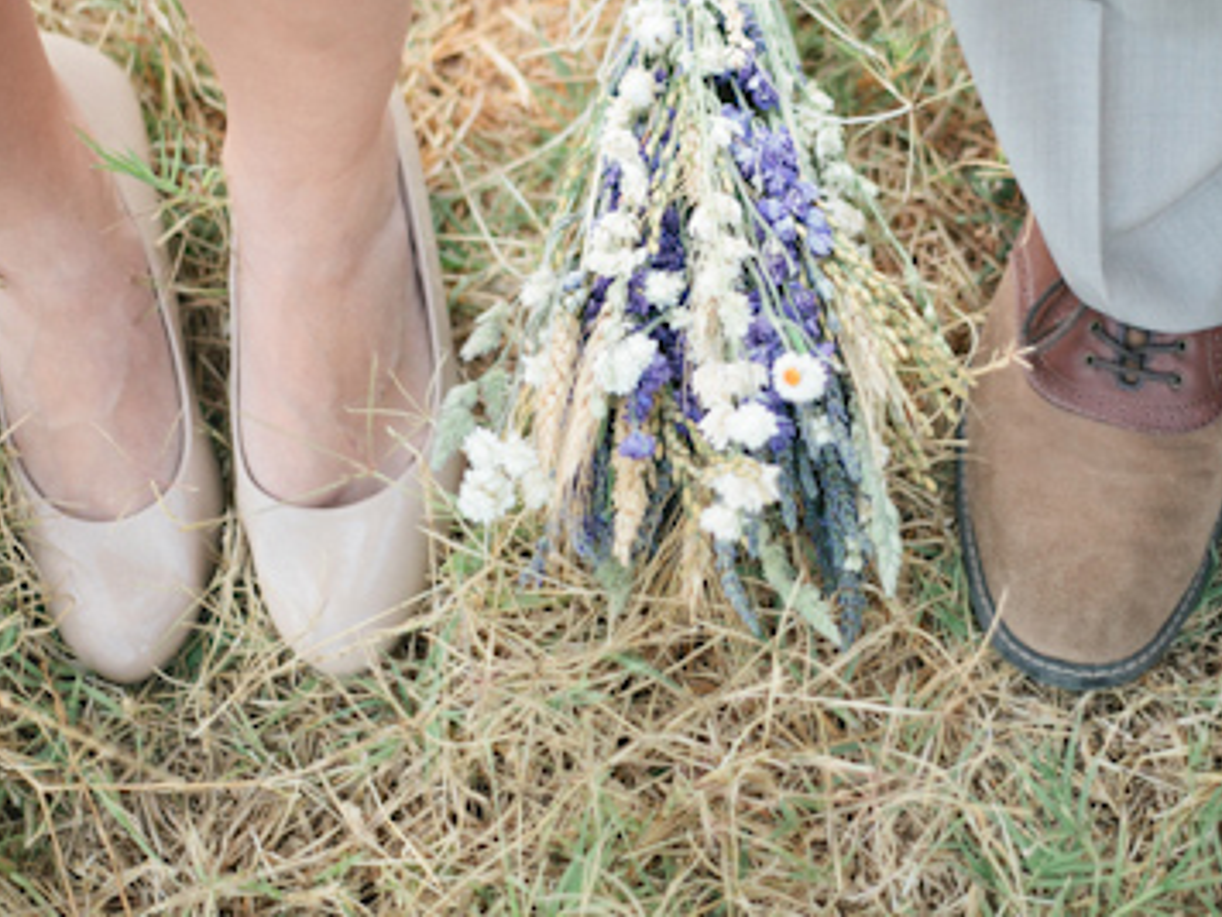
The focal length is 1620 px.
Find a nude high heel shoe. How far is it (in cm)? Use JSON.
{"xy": [169, 530], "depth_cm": 63.6}
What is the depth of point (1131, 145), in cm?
52.7
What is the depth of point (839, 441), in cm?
56.6
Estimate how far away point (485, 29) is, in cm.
78.3
